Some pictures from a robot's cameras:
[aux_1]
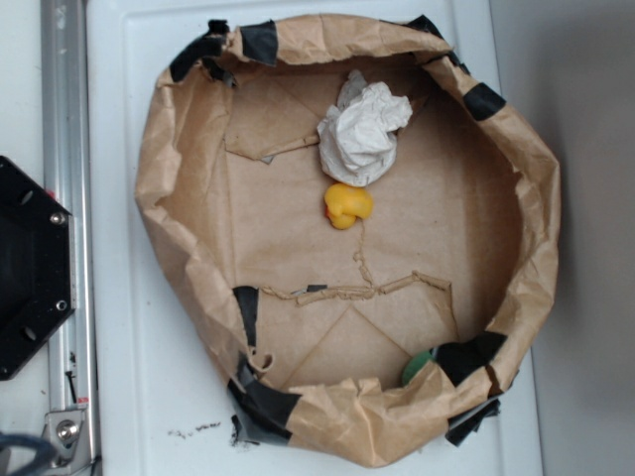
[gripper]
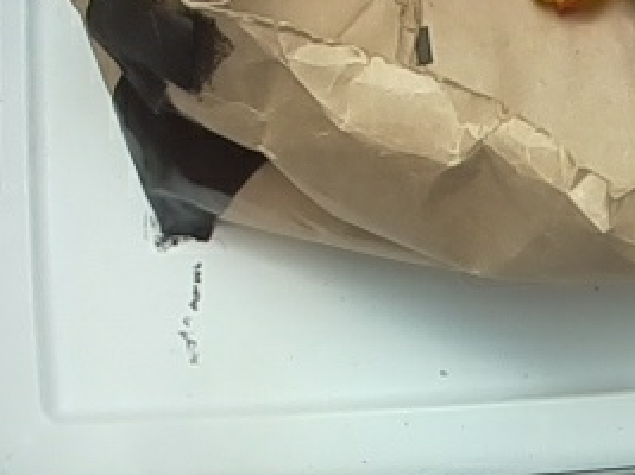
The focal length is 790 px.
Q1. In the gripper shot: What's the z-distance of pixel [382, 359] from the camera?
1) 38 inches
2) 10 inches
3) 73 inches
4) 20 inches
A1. 2

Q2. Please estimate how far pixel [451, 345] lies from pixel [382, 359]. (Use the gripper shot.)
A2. 1 inch

